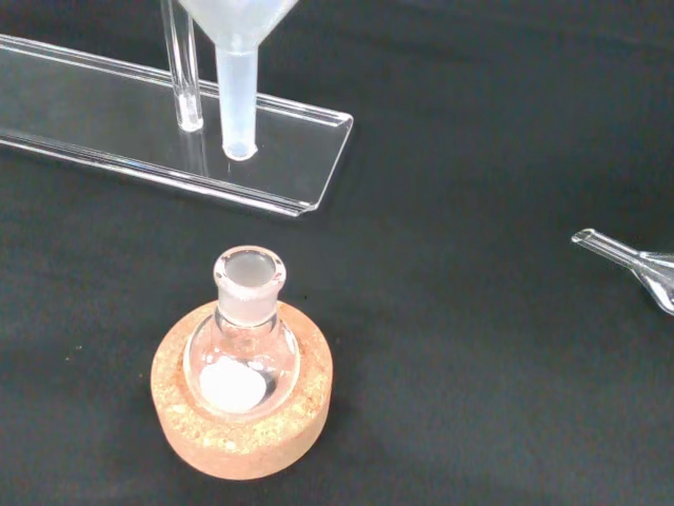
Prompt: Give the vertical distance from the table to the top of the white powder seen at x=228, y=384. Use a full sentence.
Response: The top of the white powder seen at x=228, y=384 is 0.05 m above the table.

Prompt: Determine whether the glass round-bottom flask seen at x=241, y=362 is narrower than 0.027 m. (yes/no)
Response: no

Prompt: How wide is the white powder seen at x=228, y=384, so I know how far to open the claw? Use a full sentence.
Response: The width of the white powder seen at x=228, y=384 is 0.03 m.

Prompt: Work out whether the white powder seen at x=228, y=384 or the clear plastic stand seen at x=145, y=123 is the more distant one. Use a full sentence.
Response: Between the white powder seen at x=228, y=384 and the clear plastic stand seen at x=145, y=123, the greater distance from the camera belongs to the clear plastic stand.

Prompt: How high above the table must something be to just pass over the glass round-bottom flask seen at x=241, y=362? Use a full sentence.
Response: Measured up from the table, the highest point of the glass round-bottom flask seen at x=241, y=362 is at 0.09 m.

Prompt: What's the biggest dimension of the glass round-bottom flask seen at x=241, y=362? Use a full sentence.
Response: In real life, the glass round-bottom flask seen at x=241, y=362 is about 0.07 m long.

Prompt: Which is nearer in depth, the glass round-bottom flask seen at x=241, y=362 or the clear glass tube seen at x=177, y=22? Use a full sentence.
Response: The nearer to the camera, of the glass round-bottom flask seen at x=241, y=362 and the clear glass tube seen at x=177, y=22, is the glass round-bottom flask.

